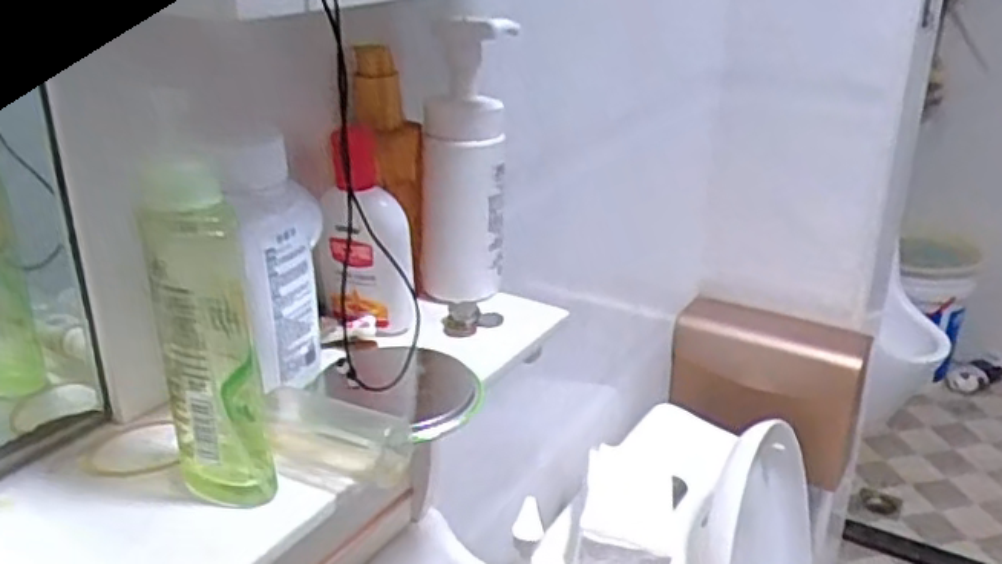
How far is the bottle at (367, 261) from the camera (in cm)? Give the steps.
Edges: (356, 125), (360, 318)
Real size ≈ 10.8 cm
Apparent size = √((360 − 356)² + (318 − 125)²) = 193 px
Focal length ≈ 880 px
Depth = focal length × real size / apparent size = 880 × 10.8 / 193 = 49.2 cm
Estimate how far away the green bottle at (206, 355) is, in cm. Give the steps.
Edges: (181, 158), (241, 508)
Real size ≈ 14.7 cm
Apparent size = √((241 − 181)² + (508 − 158)²) = 355 px
Depth = focal length × real size / apparent size = 880 × 14.7 / 355 = 36.4 cm
